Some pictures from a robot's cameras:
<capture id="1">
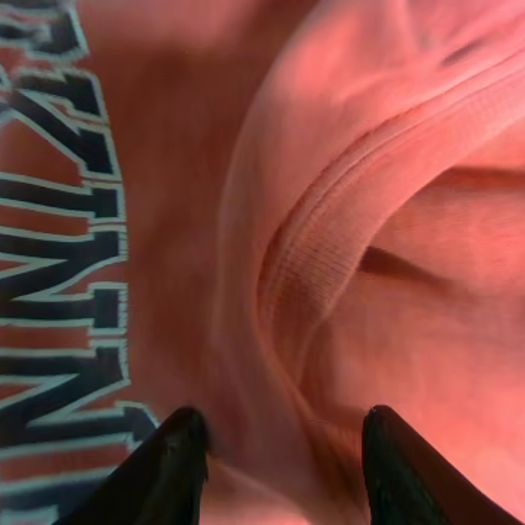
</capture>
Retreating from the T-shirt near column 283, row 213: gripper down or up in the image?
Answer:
down
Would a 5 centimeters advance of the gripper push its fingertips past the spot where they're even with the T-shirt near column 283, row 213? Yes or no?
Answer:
yes
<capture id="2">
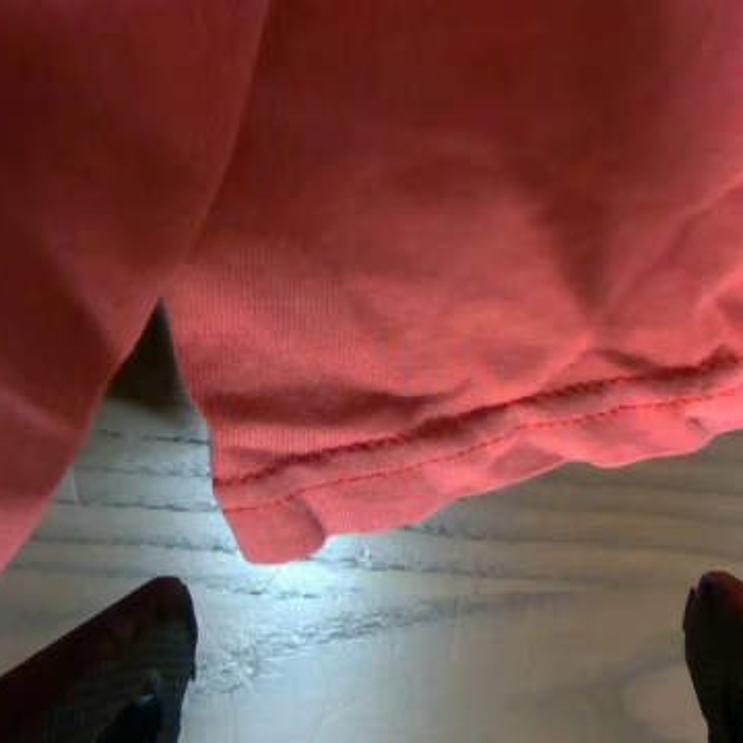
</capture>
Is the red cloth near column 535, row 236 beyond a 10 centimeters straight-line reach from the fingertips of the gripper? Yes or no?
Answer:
no
